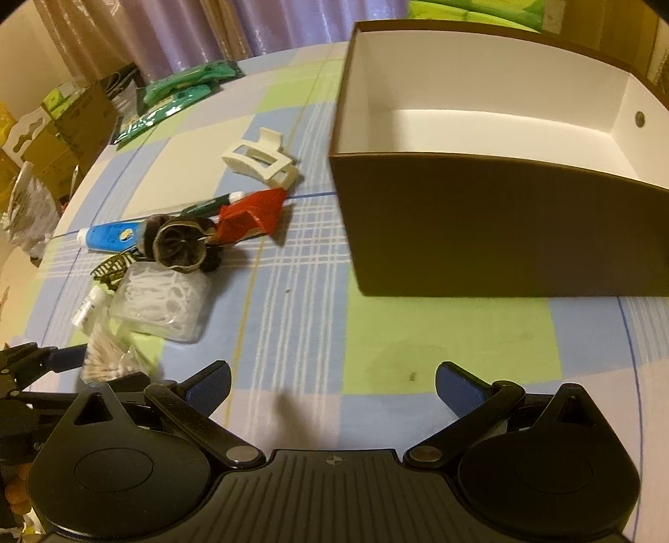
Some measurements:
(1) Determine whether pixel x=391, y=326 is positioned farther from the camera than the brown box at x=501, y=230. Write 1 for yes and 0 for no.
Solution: 1
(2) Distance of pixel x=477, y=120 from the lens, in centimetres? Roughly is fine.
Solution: ~29cm
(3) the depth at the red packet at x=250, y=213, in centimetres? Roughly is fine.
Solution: ~24cm
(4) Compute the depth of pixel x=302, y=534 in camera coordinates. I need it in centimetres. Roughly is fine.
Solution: ~4cm
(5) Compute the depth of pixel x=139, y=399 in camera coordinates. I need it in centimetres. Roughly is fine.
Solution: ~8cm
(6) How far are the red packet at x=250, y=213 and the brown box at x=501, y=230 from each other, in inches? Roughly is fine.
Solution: ~7in
